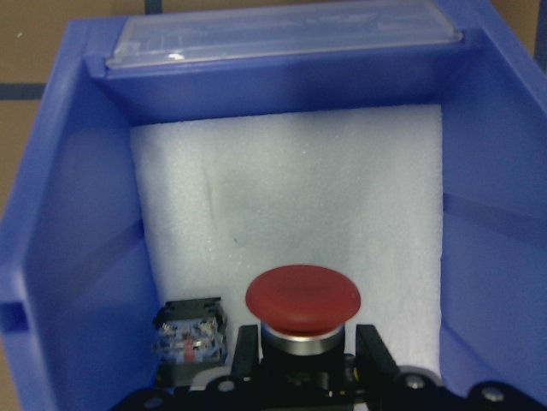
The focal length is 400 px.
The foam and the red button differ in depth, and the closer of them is the red button.
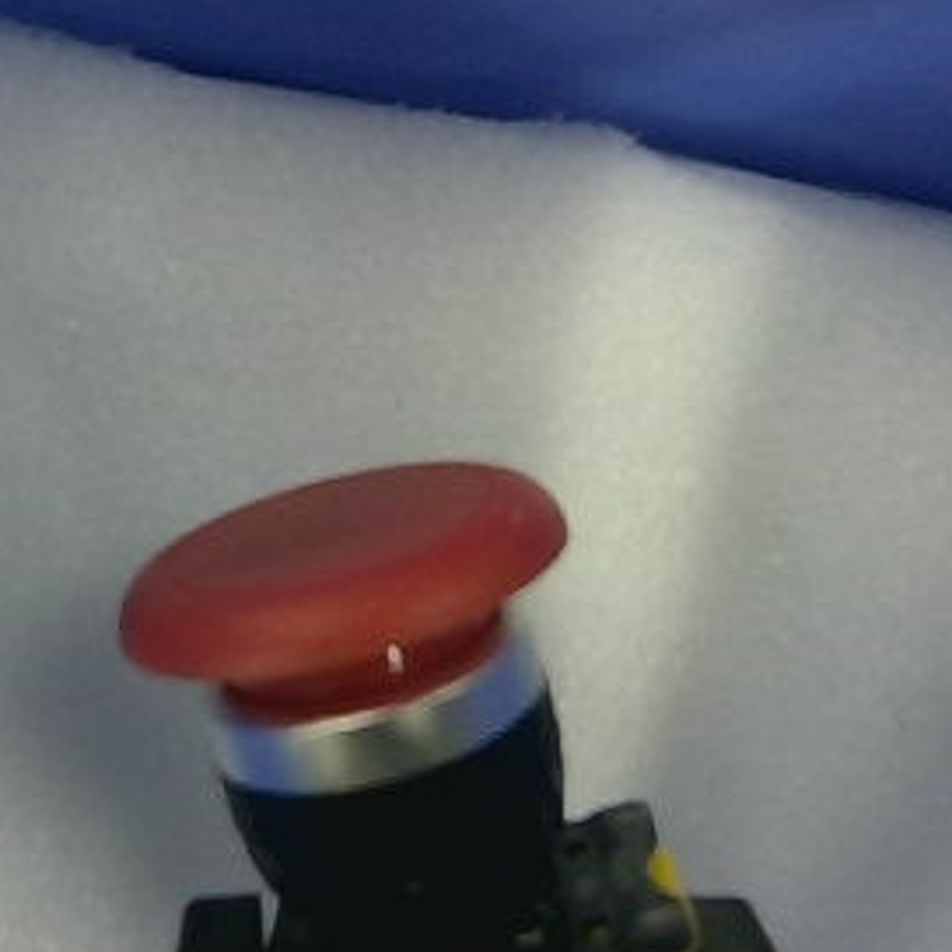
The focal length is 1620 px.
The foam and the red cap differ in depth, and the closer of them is the red cap.
